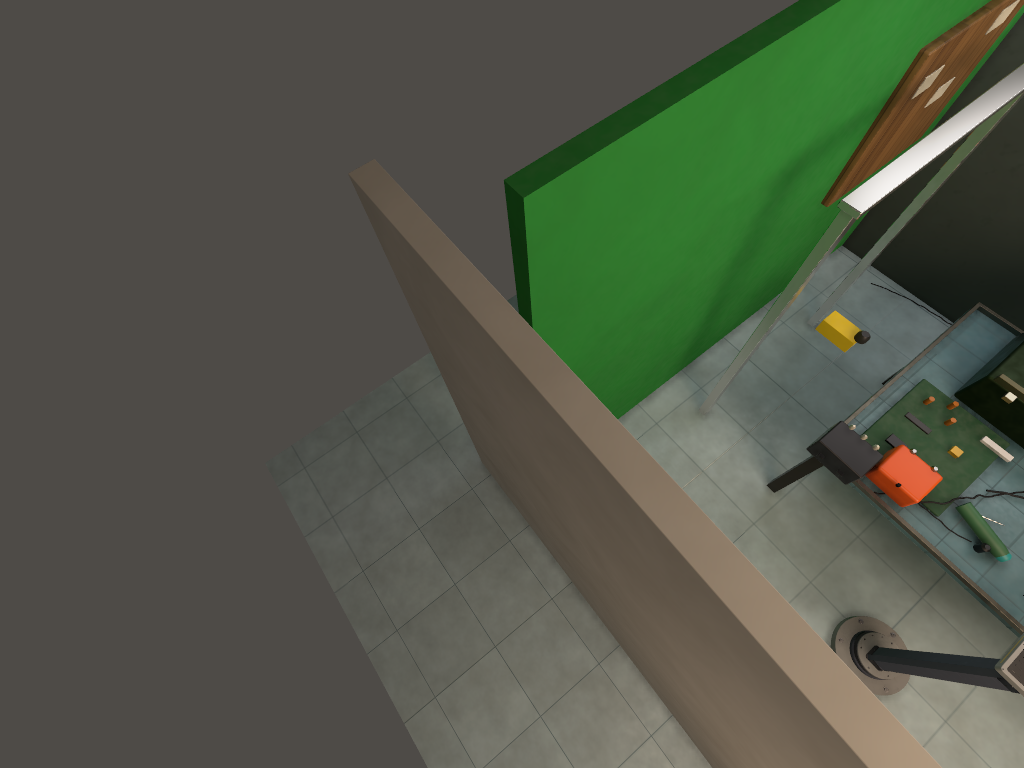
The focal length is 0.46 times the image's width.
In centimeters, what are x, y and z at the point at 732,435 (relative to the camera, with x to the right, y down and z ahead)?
(140.1, 32.7, 312.3)

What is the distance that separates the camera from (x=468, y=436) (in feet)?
10.677

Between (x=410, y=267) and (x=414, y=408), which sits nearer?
(x=410, y=267)

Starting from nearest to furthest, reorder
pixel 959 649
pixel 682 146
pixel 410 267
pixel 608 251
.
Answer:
pixel 410 267, pixel 682 146, pixel 608 251, pixel 959 649

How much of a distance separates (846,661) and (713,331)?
6.229ft

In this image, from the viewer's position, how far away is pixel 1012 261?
2855 mm

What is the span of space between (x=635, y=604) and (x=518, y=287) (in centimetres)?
93.3

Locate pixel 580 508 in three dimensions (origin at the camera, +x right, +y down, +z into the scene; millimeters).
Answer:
(163, 296, 1170)

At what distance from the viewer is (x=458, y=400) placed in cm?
205.5

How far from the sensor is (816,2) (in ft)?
4.037

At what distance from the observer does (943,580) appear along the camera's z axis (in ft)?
8.828

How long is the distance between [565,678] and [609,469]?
2357mm

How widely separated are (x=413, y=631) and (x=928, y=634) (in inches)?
108.65

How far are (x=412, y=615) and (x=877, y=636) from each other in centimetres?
245.6

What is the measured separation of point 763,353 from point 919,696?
2.014m

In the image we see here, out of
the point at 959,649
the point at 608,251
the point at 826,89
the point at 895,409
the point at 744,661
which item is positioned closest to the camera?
the point at 744,661

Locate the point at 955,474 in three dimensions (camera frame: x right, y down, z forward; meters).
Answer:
(1.975, 0.403, 2.188)

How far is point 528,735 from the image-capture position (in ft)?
8.315

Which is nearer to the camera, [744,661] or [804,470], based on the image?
[744,661]

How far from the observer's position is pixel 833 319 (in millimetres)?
2458

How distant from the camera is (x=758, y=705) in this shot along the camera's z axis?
2.831 feet

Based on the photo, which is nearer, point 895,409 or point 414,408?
point 895,409

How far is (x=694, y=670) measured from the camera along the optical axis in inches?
46.95
